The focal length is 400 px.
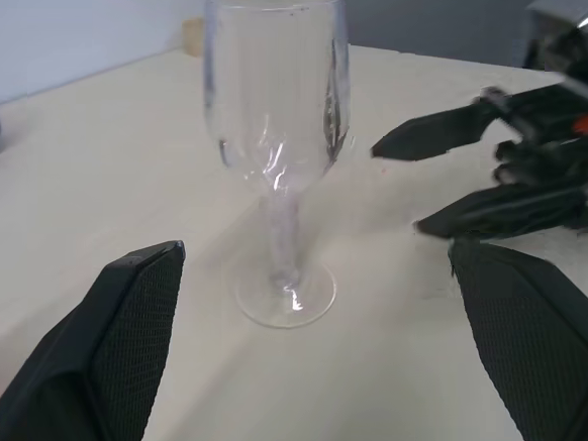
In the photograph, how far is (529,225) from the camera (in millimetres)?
203

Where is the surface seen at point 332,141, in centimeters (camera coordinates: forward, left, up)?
(19.1, -1.9, 3.8)

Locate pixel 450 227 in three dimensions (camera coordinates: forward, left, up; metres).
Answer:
(0.204, -0.080, -0.004)

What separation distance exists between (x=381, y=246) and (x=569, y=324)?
0.230 meters

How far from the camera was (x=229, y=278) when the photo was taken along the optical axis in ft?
0.884

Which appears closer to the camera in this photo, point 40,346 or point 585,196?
point 40,346

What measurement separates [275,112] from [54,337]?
5.17 inches

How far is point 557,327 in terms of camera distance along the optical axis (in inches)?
2.60

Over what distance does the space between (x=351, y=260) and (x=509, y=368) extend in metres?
0.205

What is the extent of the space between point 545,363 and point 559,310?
0.010m

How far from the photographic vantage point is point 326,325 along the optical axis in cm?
24.3

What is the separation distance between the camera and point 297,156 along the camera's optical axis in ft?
0.606

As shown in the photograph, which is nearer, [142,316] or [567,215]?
[142,316]

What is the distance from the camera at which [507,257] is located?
8.2 centimetres

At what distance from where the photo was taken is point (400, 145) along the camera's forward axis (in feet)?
0.808

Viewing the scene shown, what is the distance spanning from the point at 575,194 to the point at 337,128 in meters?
0.125

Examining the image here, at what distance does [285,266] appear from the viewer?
0.861ft

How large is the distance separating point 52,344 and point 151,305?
0.068 ft

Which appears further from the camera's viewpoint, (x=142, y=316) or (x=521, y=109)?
(x=521, y=109)

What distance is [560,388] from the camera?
65 millimetres

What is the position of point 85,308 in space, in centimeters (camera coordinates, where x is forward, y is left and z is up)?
(6.6, 3.5, -1.5)
